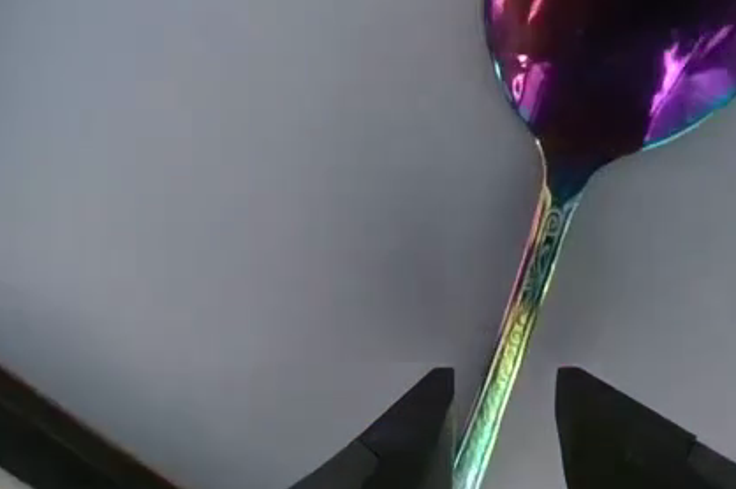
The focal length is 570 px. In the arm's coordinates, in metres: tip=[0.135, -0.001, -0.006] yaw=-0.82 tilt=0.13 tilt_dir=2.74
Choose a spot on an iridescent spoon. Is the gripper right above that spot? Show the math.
Iridescent spoon: at (627, 46)
Where the gripper would land: (505, 357)
Offset right in the picture ~ 0.018 m
Offset up in the picture ~ 0.061 m
Picture right, in the arm's axes = (cos(yaw), sin(yaw)) = (cos(-0.82), sin(-0.82)) = (0.682, -0.731)
Picture up, in the arm's axes = (-sin(yaw), cos(yaw)) = (0.731, 0.682)
Move = offset right * picture right + offset up * picture up = 0.018 * (0.682, -0.731) + 0.061 * (0.731, 0.682) = (0.057, 0.028) m
Goal = tip + move = (0.135, -0.001) + (0.057, 0.028) = (0.192, 0.027) m
Distance to move = sqrt(0.057**2 + 0.028**2) = 0.064 m
Lined up (within 0.02 m)? 0.064 >= 0.02, so no
